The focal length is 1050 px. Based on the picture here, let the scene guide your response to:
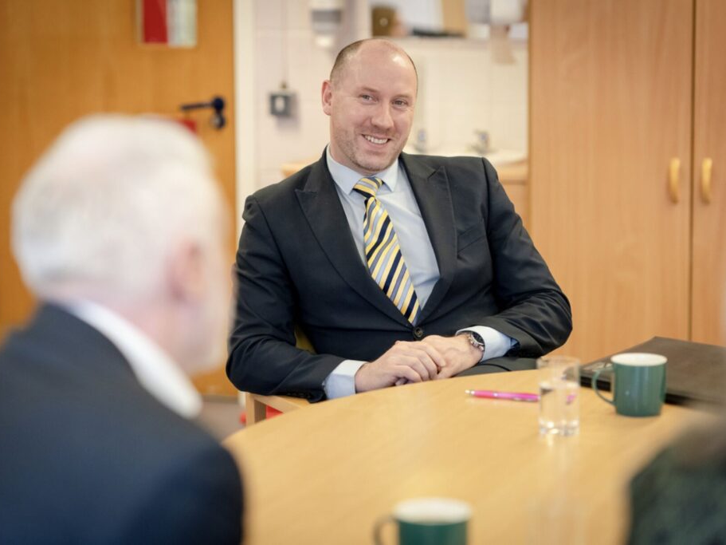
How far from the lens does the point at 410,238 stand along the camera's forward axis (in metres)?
2.57

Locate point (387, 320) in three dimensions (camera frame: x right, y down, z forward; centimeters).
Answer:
(6, 11, 247)

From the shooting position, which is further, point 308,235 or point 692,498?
point 308,235

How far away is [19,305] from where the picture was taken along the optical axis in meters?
4.63

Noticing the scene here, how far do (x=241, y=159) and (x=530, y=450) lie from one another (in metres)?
2.99

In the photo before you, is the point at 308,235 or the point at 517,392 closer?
the point at 517,392

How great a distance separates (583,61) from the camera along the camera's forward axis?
11.2ft

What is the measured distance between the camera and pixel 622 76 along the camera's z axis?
11.2ft

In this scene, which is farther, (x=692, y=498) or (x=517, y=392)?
(x=517, y=392)

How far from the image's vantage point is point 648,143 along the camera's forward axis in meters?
3.40

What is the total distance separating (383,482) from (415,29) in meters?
3.00

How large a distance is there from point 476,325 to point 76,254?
5.05 ft

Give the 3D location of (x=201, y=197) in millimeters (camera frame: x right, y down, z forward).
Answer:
(-166, -77, 1077)

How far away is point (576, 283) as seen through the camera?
3.53 meters

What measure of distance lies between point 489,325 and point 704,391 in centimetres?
70

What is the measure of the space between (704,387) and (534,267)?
846 mm

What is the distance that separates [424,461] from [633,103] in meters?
2.20

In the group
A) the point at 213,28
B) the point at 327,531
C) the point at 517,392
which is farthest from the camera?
the point at 213,28

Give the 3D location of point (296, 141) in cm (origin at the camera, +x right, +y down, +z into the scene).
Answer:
(-27, -54, 430)

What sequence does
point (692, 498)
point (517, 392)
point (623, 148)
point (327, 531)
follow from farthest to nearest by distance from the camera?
point (623, 148), point (517, 392), point (327, 531), point (692, 498)

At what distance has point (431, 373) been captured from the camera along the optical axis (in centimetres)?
221

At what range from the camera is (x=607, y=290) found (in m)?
3.50

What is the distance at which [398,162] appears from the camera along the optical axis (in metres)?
2.69
